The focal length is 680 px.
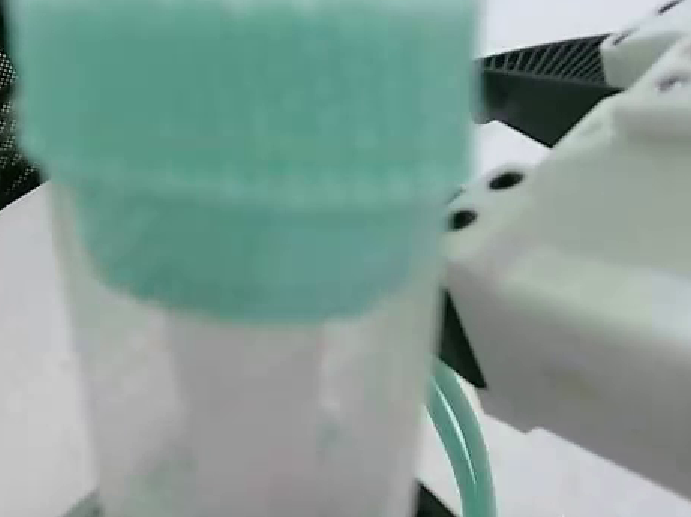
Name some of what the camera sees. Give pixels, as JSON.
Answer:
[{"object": "pouch", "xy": [249, 147]}]

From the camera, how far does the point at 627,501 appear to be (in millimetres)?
221

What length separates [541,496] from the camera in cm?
22.5

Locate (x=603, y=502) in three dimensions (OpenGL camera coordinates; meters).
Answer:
(0.082, -0.078, -0.221)

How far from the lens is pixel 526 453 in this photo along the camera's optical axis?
235 mm

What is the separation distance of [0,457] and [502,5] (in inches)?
14.11

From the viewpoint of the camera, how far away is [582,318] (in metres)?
0.09

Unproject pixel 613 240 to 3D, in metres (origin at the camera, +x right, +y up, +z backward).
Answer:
(0.035, 0.002, -0.092)

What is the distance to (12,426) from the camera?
0.887 feet

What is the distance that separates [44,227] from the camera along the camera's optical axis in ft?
1.12

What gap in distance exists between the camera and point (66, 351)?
0.29 m

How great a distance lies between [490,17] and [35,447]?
33.4 centimetres

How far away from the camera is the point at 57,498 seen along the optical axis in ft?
0.81
